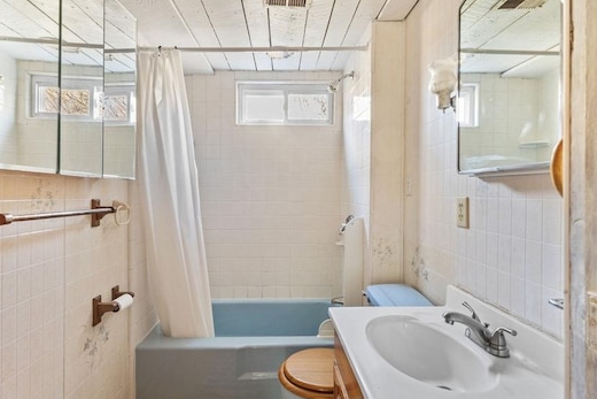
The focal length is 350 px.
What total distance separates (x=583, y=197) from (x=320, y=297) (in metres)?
2.50

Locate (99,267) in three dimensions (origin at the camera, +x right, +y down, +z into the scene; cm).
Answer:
(-95, 32, 164)

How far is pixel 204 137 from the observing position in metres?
2.82

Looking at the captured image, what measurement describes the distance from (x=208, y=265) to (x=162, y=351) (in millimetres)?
928

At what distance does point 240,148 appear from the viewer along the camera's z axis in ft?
9.31

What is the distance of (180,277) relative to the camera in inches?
79.1

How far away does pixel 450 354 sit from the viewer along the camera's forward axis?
3.60 ft

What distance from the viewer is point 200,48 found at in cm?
220

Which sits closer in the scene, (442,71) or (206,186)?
(442,71)

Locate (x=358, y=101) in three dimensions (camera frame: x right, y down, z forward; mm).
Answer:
(396, -645, 2318)

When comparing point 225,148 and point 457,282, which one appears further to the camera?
point 225,148

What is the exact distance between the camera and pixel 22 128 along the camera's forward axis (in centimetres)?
108

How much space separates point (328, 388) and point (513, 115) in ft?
3.98

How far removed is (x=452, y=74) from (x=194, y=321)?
1850mm

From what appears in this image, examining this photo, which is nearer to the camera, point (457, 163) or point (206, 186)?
point (457, 163)

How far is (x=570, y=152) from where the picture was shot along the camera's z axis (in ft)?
1.78

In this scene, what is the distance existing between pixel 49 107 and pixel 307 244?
2039 millimetres

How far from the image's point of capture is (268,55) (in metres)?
2.50

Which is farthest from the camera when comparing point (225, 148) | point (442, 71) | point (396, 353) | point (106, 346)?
point (225, 148)

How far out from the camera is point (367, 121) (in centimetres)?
205

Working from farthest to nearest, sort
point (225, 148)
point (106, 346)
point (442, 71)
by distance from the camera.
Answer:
point (225, 148)
point (106, 346)
point (442, 71)

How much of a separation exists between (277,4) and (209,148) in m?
1.35

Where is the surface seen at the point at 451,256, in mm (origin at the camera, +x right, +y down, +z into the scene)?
(619, 232, 1438)
